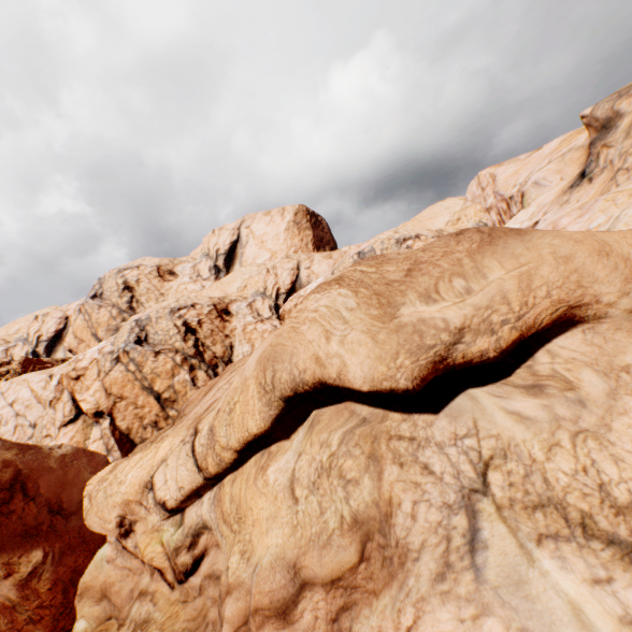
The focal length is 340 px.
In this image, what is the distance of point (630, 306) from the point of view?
6.99 m

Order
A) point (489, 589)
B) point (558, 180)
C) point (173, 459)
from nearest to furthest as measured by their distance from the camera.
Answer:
point (489, 589) < point (173, 459) < point (558, 180)

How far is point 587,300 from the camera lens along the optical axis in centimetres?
715

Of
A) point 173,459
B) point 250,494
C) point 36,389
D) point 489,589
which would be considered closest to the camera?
point 489,589

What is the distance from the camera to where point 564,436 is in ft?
21.4

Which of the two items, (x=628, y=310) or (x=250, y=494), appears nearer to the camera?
(x=628, y=310)

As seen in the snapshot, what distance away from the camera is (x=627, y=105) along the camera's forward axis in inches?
948

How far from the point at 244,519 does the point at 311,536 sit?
86.0 inches

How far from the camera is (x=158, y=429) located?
1541 inches

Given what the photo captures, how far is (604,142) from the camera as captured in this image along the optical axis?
2416 centimetres

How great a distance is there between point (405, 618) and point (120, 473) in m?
10.9

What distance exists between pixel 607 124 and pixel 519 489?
31.2m

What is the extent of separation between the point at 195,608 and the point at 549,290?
534 inches

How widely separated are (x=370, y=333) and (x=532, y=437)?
3.86 metres

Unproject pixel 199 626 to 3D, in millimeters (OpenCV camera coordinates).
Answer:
(-3600, 9564, 10490)

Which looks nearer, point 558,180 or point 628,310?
point 628,310

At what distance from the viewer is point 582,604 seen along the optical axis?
461 centimetres

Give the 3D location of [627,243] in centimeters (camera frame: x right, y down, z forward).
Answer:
(652, -151, 723)

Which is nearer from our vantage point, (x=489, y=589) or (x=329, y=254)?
(x=489, y=589)

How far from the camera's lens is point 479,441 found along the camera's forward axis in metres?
7.36

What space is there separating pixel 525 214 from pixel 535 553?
114ft

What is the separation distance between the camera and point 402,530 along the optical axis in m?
6.86

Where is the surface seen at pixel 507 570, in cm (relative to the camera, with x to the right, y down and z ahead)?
(297, 394, 529)
